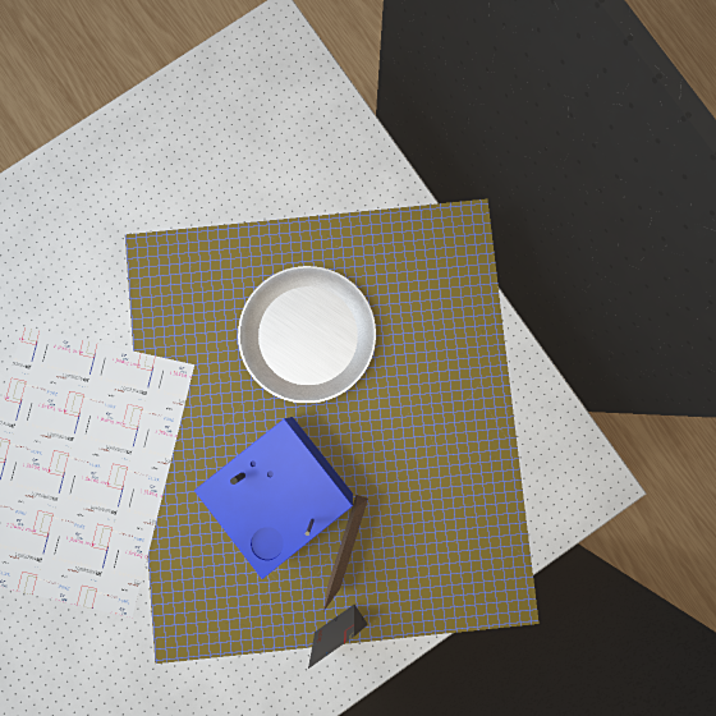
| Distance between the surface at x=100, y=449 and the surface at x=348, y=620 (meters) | 0.344 m |
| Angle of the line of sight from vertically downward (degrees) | 4° |
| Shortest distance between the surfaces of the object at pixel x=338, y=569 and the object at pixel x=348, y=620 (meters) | 0.023 m |
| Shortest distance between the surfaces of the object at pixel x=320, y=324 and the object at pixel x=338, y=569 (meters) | 0.114 m |
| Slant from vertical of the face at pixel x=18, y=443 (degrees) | 90° |
